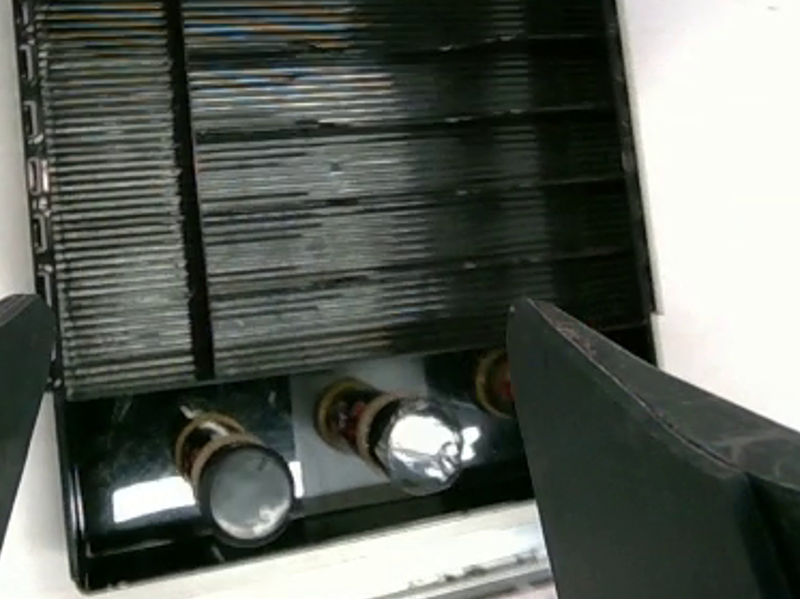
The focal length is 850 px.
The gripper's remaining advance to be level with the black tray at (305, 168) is 9.4 inches.
